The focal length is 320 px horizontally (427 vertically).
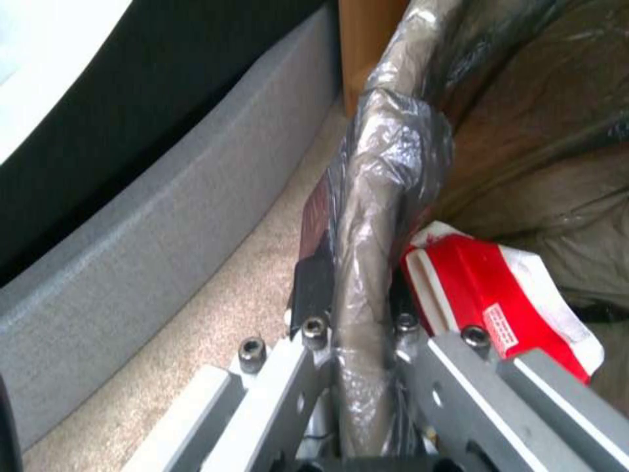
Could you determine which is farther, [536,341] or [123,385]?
[123,385]

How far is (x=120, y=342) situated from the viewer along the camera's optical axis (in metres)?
0.438

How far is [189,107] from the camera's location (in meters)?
0.388

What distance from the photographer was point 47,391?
39.5 centimetres

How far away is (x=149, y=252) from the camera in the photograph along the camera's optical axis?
0.410 m

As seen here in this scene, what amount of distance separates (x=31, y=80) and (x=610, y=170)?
42.5 centimetres

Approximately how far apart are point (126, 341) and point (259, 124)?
0.296 m

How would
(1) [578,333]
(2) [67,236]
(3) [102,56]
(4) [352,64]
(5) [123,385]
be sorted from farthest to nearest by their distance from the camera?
(4) [352,64]
(5) [123,385]
(2) [67,236]
(3) [102,56]
(1) [578,333]

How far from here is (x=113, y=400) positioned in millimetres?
440

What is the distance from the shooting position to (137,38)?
299mm

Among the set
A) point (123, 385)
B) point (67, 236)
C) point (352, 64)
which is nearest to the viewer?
point (67, 236)

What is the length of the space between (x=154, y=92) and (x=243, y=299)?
0.810ft

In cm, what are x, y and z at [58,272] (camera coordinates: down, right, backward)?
(2.9, -28.0, -34.6)

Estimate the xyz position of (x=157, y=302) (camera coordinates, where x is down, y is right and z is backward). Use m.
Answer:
(0.069, -0.223, -0.453)

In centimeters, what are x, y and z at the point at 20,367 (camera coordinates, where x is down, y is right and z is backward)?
(11.0, -33.2, -35.8)

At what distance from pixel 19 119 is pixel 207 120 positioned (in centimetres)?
19.1

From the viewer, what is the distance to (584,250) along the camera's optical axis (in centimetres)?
22.0

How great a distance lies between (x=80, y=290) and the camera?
1.198ft

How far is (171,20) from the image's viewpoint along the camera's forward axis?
12.45 inches

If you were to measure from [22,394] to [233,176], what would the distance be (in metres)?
0.320

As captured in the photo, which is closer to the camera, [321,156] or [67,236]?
[67,236]

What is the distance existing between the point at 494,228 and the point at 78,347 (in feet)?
1.544

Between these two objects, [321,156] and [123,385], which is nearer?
[123,385]
